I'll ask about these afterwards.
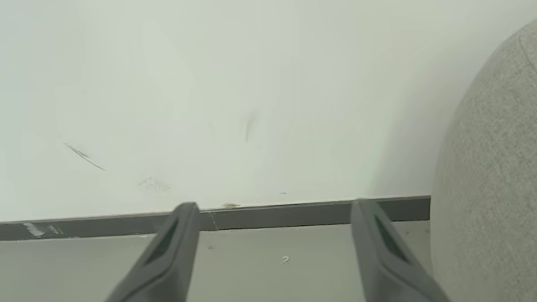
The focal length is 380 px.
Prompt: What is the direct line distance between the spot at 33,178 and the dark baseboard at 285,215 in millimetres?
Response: 403

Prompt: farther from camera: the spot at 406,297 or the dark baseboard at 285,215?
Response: dark baseboard at 285,215

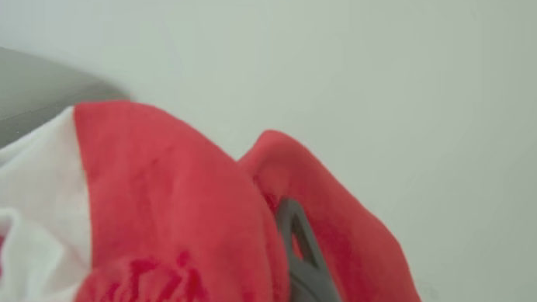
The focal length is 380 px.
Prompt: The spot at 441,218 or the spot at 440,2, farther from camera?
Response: spot at 441,218

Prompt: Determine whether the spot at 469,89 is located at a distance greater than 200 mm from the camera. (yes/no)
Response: yes

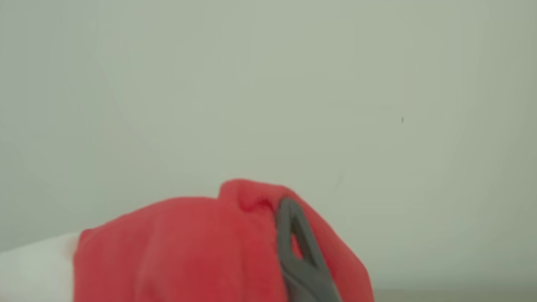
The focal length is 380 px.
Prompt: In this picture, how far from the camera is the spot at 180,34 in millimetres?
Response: 507

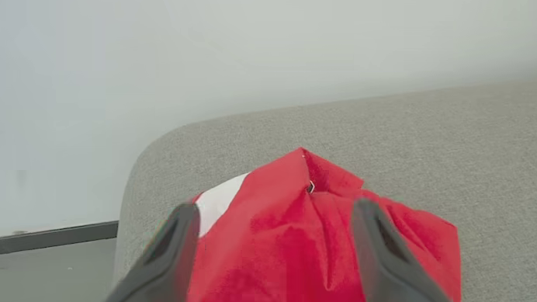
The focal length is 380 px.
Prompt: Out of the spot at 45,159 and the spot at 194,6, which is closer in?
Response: spot at 194,6

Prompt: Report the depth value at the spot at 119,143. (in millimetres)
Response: 612

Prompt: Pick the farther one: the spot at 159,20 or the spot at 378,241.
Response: spot at 159,20

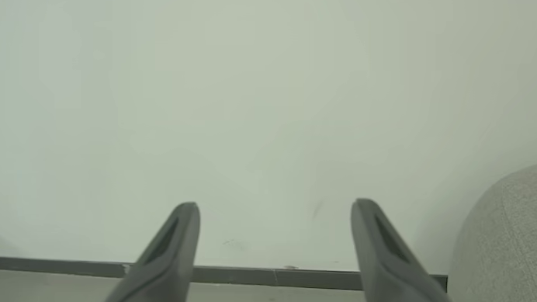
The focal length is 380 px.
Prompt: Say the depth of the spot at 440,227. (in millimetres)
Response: 597

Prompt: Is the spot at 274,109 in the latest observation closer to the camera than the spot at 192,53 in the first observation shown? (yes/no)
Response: no

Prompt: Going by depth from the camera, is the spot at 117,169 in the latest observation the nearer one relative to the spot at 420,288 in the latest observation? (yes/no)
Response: no

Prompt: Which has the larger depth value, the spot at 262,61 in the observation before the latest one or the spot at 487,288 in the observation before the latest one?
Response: spot at 262,61 in the observation before the latest one

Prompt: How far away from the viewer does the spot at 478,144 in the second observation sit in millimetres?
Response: 456

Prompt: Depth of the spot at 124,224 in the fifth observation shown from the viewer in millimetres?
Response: 776

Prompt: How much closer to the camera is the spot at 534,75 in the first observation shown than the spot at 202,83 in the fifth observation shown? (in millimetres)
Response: 364

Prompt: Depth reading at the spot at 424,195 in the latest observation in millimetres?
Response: 577

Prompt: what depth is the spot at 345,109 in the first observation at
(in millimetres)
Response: 451

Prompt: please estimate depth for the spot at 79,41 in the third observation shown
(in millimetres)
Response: 495

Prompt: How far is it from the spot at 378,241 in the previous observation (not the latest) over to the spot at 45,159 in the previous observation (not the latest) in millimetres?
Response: 654

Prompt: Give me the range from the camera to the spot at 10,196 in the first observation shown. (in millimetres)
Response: 628

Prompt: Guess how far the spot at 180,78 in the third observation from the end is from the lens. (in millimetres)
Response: 522

